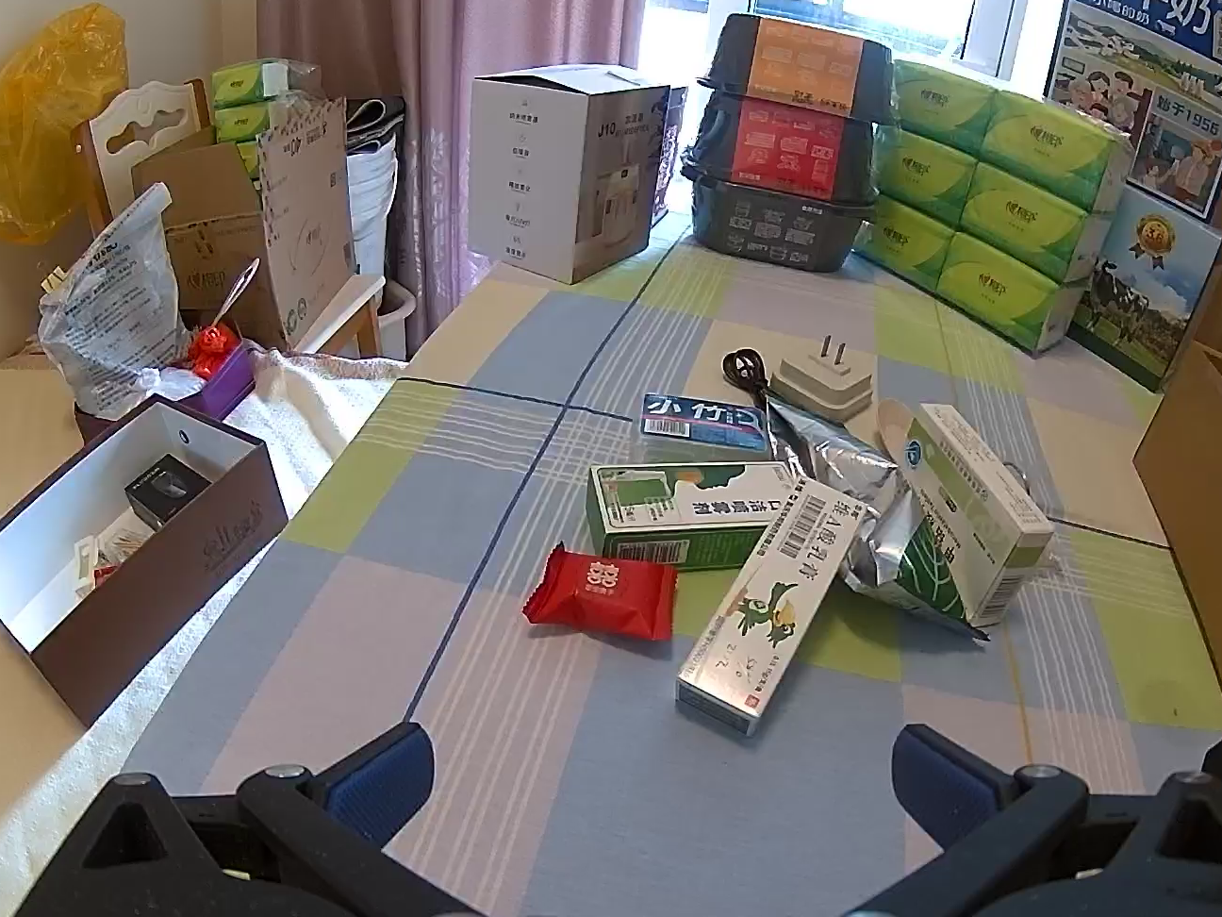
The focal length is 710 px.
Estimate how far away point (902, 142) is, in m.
0.635
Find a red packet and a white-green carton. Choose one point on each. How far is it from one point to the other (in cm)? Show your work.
Red packet: at (586, 591), depth ≈ 32.4 cm
White-green carton: at (733, 672), depth ≈ 29.2 cm
Gap in the image plane ≈ 7.3 cm
Depth gap = 32.4 − 29.2 = 3.2 cm
Distance = √(gap in the image plane² + depth gap²) = √(7.3² + 3.2²) = 8.0 cm
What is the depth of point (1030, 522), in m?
0.327
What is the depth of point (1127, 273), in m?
0.601
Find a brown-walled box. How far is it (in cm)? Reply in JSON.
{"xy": [89, 645], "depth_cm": 48.2}
